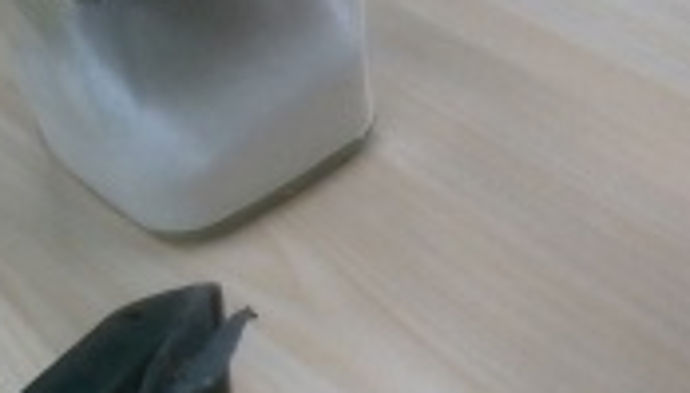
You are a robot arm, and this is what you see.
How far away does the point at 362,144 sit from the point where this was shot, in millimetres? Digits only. 241
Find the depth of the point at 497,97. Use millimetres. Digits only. 253
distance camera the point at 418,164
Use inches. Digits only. 9.2
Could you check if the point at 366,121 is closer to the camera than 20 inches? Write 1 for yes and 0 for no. 1
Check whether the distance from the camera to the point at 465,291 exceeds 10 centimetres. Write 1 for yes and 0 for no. 1
